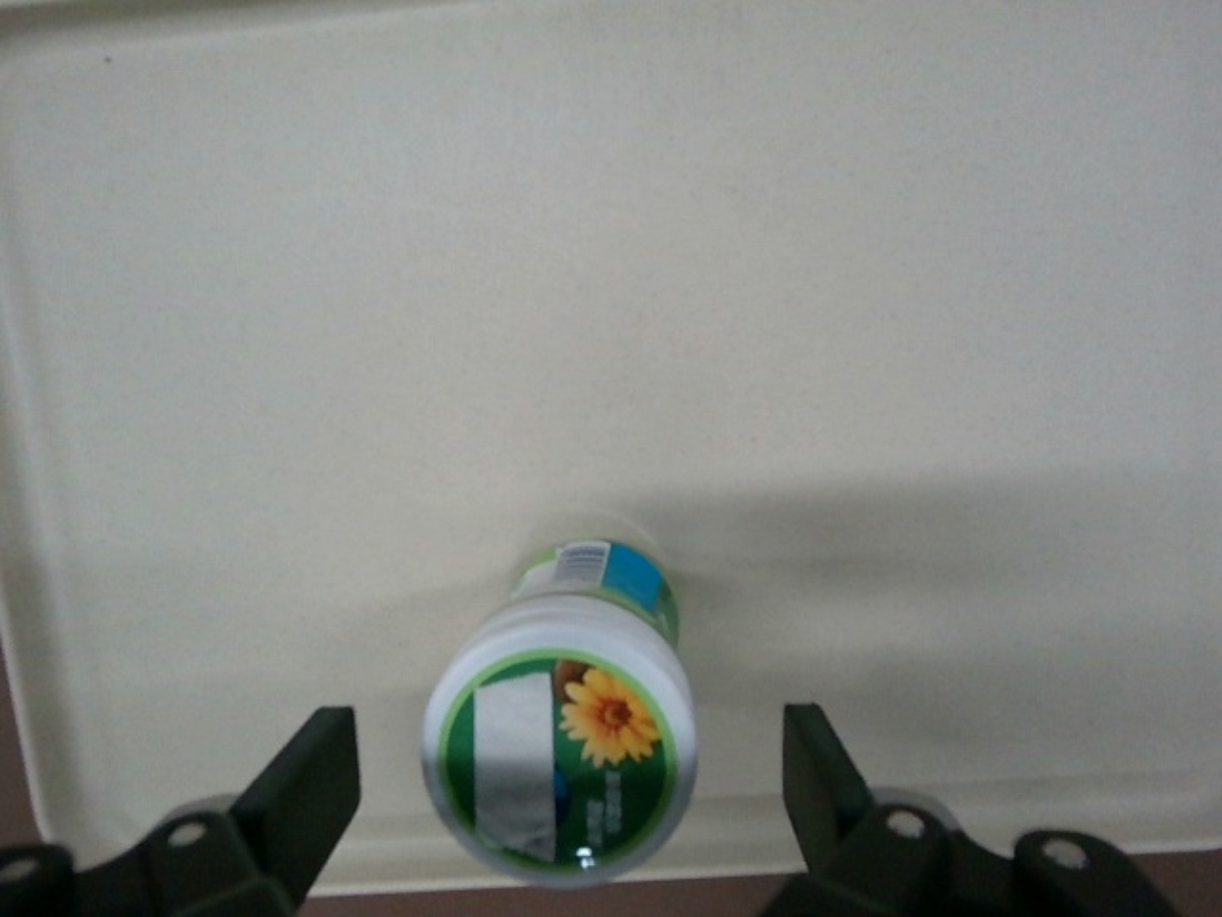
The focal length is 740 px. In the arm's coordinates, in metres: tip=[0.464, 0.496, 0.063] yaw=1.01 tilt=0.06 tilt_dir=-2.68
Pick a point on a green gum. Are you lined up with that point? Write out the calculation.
Green gum: pixel (566, 767)
Spot straight below the gripper: (573, 712)
Offset right in the image: about -0.001 m
Offset up in the image: about -0.006 m
Image right, in the arm's axes = (cos(yaw), sin(yaw)) = (cos(1.01), sin(1.01)) = (0.532, 0.847)
Image up, in the arm's axes = (-sin(yaw), cos(yaw)) = (-0.847, 0.532)
Move = offset right * image right + offset up * image up = -0.001 * (0.532, 0.847) + (-0.006) * (-0.847, 0.532) = (0.005, -0.004) m
New position = tip + move = (0.464, 0.496) + (0.005, -0.004) = (0.469, 0.492) m
Length of the move = sqrt(0.005^2 + (-0.004)^2) = 0.006 m
Lined up (within 0.02 m)? 0.006 < 0.02, so yes
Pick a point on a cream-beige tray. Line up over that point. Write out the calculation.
Cream-beige tray: pixel (573, 287)
Spot straight below the gripper: (573, 712)
Offset right in the image: about -0.005 m
Offset up in the image: about 0.097 m
Image right, in the arm's axes = (cos(yaw), sin(yaw)) = (cos(1.01), sin(1.01)) = (0.532, 0.847)
Image up, in the arm's axes = (-sin(yaw), cos(yaw)) = (-0.847, 0.532)
Move = offset right * image right + offset up * image up = -0.005 * (0.532, 0.847) + 0.097 * (-0.847, 0.532) = (-0.085, 0.047) m
New position = tip + move = (0.464, 0.496) + (-0.085, 0.047) = (0.379, 0.543) m
Length of the move = sqrt((-0.085)^2 + 0.047^2) = 0.097 m
Lined up before moving (within 0.02 m)? 0.097 >= 0.02, so no
